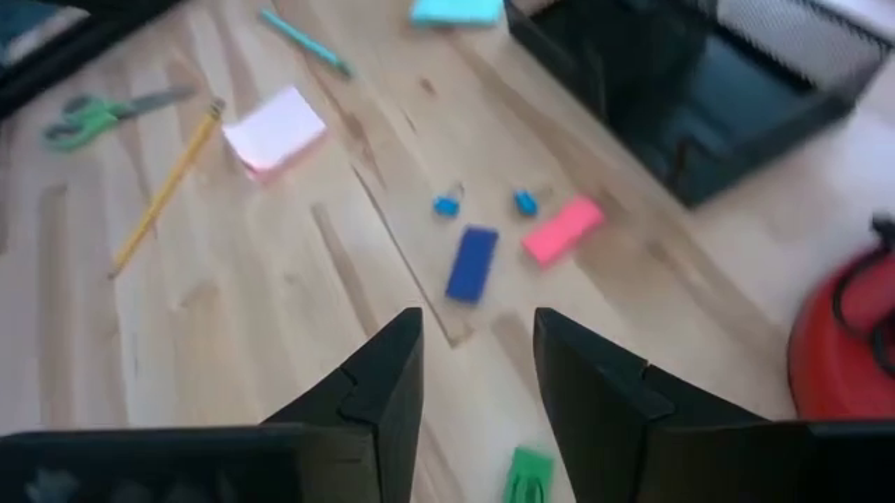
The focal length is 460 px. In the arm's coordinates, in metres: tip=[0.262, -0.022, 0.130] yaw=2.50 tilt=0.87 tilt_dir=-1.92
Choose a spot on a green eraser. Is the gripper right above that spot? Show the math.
Green eraser: at (529, 477)
Where the gripper would land: (559, 405)
Offset right in the picture ≈ -0.017 m
Offset up in the picture ≈ -0.033 m
Picture right, in the arm's axes = (cos(yaw), sin(yaw)) = (cos(2.50), sin(2.50)) = (-0.801, 0.598)
Picture up, in the arm's axes = (-sin(yaw), cos(yaw)) = (-0.598, -0.801)
Move = offset right * picture right + offset up * picture up = -0.017 * (-0.801, 0.598) + (-0.033) * (-0.598, -0.801) = (0.033, 0.016) m
Target = tip + move = (0.262, -0.022) + (0.033, 0.016) = (0.295, -0.006) m
Distance to move = sqrt(0.033^2 + 0.016^2) = 0.037 m
Lined up (within 0.02 m)? 0.037 >= 0.02, so no
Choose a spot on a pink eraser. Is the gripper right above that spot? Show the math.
Pink eraser: at (557, 235)
Where the gripper would land: (559, 405)
Offset right in the picture ≈ 0.010 m
Offset up in the picture ≈ 0.095 m
Picture right, in the arm's axes = (cos(yaw), sin(yaw)) = (cos(2.50), sin(2.50)) = (-0.801, 0.598)
Picture up, in the arm's axes = (-sin(yaw), cos(yaw)) = (-0.598, -0.801)
Move = offset right * picture right + offset up * picture up = 0.010 * (-0.801, 0.598) + 0.095 * (-0.598, -0.801) = (-0.065, -0.070) m
Target = tip + move = (0.262, -0.022) + (-0.065, -0.070) = (0.197, -0.092) m
Distance to move = sqrt((-0.065)^2 + (-0.070)^2) = 0.096 m
Lined up (within 0.02 m)? 0.096 >= 0.02, so no
